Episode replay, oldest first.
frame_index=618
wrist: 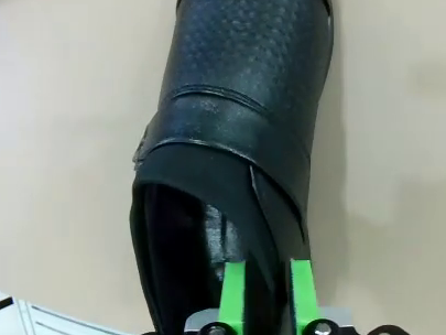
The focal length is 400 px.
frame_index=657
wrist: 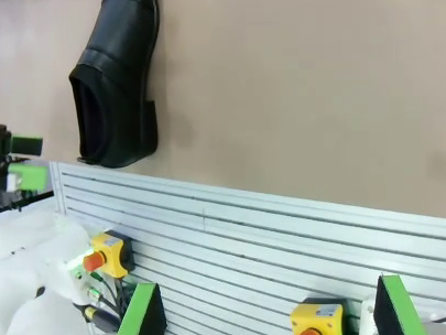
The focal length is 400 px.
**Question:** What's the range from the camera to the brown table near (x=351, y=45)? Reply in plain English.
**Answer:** The depth is 13.2 in.

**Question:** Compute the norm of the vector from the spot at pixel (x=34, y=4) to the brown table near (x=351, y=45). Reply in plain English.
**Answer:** Close to 23.2 in.

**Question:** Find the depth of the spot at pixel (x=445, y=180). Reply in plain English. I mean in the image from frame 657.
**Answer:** Somewhere near 12.2 in.

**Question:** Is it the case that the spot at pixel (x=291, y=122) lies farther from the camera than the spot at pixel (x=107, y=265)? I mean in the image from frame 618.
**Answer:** no

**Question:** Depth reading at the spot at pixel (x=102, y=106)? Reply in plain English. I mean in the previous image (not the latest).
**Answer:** Around 10.9 in.

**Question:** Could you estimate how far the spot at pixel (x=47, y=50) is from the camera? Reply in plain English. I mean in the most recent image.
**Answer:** Maybe 25.1 in.

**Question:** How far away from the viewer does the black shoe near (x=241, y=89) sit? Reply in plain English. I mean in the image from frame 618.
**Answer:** It's 6.1 in away.

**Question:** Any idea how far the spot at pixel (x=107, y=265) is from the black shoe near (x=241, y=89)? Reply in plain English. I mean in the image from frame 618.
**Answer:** ~8.1 in

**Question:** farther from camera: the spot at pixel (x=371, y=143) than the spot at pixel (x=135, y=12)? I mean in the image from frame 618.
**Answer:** no

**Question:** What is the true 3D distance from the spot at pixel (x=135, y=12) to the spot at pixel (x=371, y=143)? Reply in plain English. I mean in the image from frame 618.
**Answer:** The distance is about 6.9 in.

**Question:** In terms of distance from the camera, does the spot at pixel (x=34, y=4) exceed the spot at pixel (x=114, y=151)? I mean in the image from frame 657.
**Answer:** yes

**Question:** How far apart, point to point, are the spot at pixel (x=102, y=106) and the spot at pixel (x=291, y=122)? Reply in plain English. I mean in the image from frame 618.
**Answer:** Just about 6.5 in.

